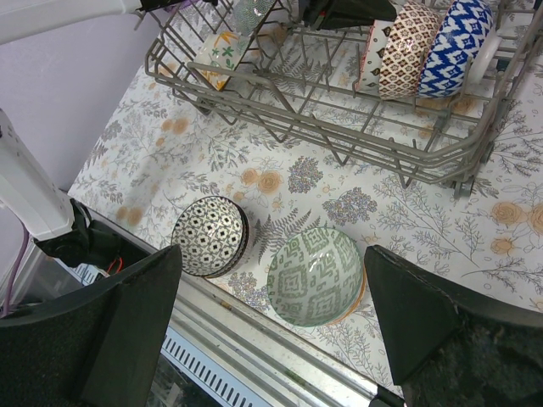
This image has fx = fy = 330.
Should the end effector go left or right so it's aligned with the blue-and-white bowl at pixel (468, 21)? Return JSON. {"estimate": "right"}
Determine if the end effector, advanced 20 in along its pointing direction, would still be short of the blue-and-white bowl at pixel (468, 21). Return JSON. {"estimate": false}
